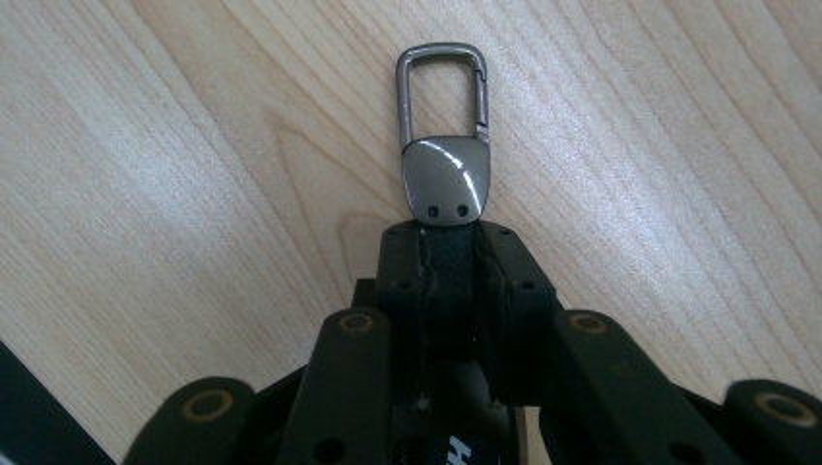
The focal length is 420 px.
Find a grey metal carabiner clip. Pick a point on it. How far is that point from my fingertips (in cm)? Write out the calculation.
Where the fingertips would meet: pixel (443, 256), depth ≈ 11.2 cm
Grey metal carabiner clip: pixel (446, 159), depth ≈ 8.4 cm
Forward = object depth - fingertip depth = 8.4 - 11.2 = -2.8 cm
Right of the fingertips ≈ -0.2 cm
Down from the fingertips ≈ -2.1 cm
Total distance = √(forward² + right² + down²) = √((-2.8)² + (-0.2)² + (-2.1)²) = 3.5 cm
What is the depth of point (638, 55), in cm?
10.1
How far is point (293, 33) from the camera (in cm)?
10.2
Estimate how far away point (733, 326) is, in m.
0.111
